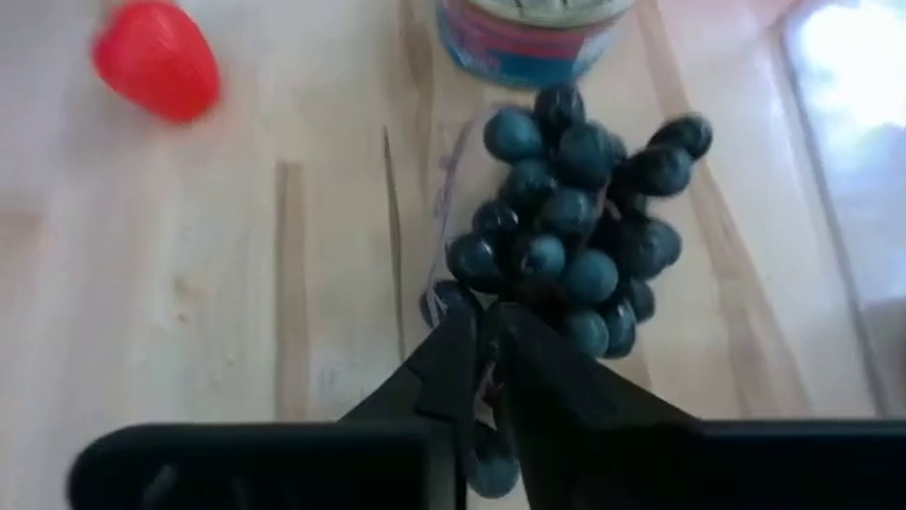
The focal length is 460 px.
[request] A lid slides in horizontally and hides the small red tomato at <152, 57> only after hiding the dark fruit at <514, 143>. From which side of the image does it enter: left or right?
[reply] right
[request] Nudging the small red tomato at <152, 57> so it sits nearer the image's vertical centre line means moving it which way, right or left?
[reply] right
[request] With y measured downward from the top of the image, whose center has the lower y number, the dark fruit at <514, 143> or the small red tomato at <152, 57>?
[reply] the small red tomato
